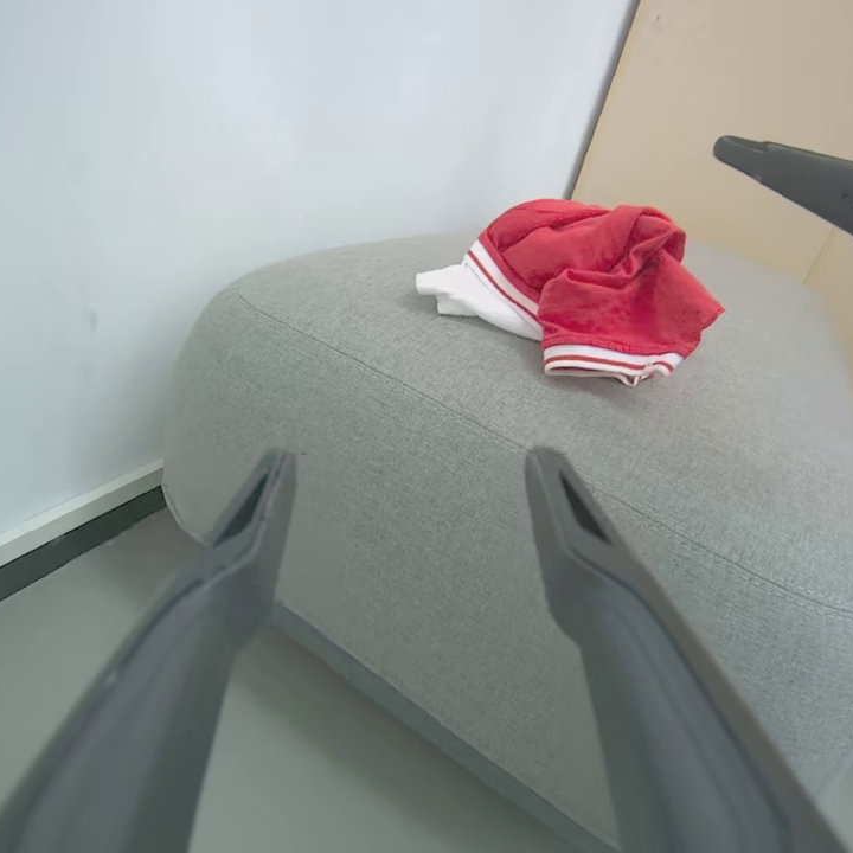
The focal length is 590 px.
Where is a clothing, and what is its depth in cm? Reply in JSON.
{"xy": [573, 276], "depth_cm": 38.7}
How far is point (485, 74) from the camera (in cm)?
78.8
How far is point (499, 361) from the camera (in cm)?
39.2
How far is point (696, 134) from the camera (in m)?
1.051
